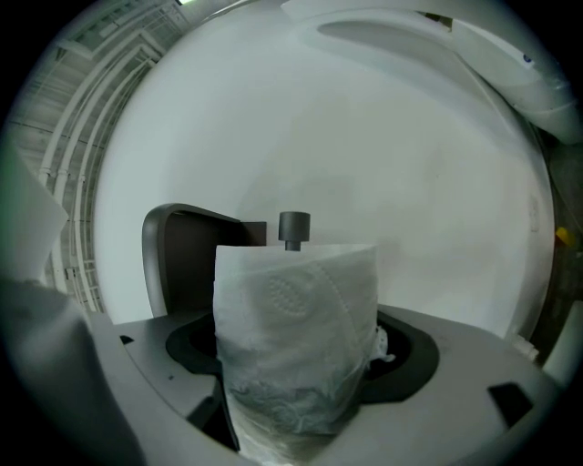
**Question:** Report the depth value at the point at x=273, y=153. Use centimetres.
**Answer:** ~14.6 centimeters

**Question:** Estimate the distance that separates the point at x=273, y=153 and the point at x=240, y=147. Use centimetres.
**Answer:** ~4.9 centimeters

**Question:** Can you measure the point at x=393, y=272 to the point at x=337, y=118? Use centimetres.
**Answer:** ~18.9 centimeters

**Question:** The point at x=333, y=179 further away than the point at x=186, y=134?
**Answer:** no

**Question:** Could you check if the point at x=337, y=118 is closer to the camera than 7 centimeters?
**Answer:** no

